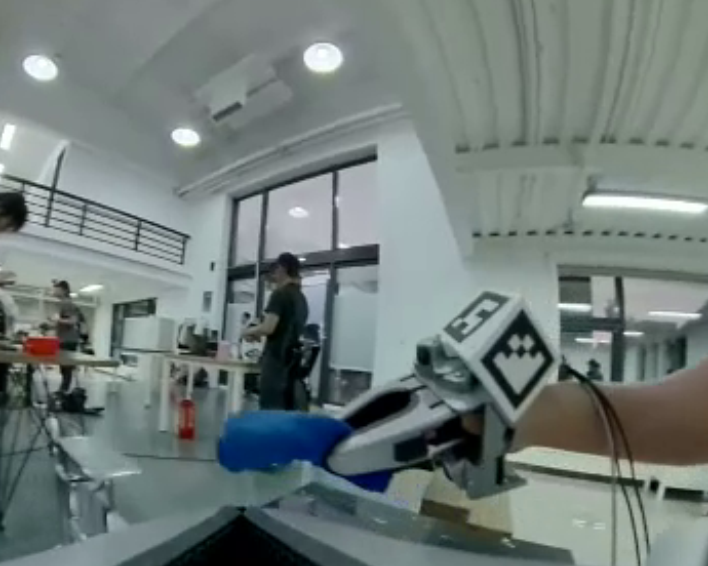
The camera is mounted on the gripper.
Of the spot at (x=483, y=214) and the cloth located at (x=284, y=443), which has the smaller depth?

Between the spot at (x=483, y=214) and the cloth located at (x=284, y=443), the one that comes first in depth is the cloth located at (x=284, y=443).

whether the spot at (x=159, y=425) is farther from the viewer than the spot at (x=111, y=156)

no

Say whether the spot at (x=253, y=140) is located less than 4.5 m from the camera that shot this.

no

